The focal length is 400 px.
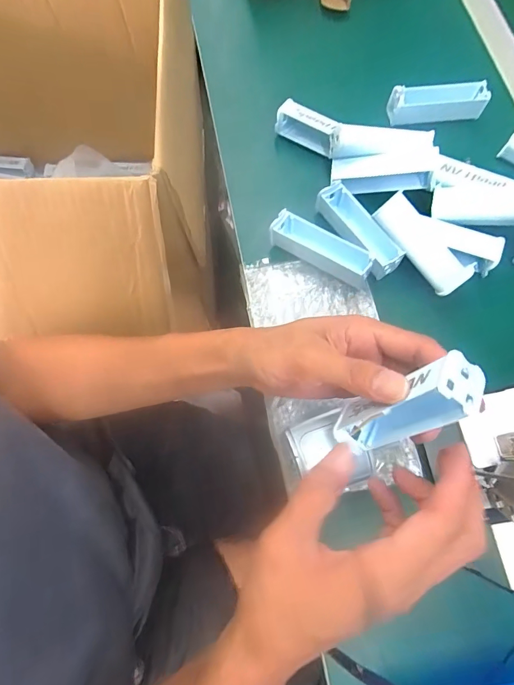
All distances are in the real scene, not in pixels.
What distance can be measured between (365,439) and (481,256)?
22.3 centimetres

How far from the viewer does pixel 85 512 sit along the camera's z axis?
1.046 ft

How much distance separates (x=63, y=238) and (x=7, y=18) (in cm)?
45.7

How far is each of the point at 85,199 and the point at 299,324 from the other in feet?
0.63

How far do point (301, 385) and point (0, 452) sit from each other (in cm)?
19.7

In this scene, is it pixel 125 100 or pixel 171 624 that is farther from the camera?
pixel 125 100

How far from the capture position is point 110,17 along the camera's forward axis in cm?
55.2

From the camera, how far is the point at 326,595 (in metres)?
0.20

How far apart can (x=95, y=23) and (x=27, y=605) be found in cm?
69.3

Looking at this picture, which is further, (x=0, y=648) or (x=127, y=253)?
(x=127, y=253)

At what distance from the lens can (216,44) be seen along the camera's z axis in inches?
22.84

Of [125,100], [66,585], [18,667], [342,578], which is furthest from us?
[125,100]

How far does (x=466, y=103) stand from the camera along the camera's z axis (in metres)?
0.43

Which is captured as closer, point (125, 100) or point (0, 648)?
point (0, 648)

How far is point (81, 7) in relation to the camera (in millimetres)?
539

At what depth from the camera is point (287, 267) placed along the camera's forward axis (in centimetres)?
39.8

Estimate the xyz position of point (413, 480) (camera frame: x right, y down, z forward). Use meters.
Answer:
(0.101, 0.090, 0.258)

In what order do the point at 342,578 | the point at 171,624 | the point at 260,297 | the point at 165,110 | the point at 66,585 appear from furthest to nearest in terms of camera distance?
the point at 165,110 > the point at 171,624 > the point at 260,297 > the point at 66,585 > the point at 342,578

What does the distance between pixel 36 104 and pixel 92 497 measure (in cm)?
66.8

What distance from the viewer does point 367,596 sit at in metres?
0.20

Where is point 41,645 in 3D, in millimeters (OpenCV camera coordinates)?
(-131, 184, 242)

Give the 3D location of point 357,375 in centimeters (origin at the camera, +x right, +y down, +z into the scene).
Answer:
(6.1, 2.0, 24.1)

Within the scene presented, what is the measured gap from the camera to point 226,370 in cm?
31.1
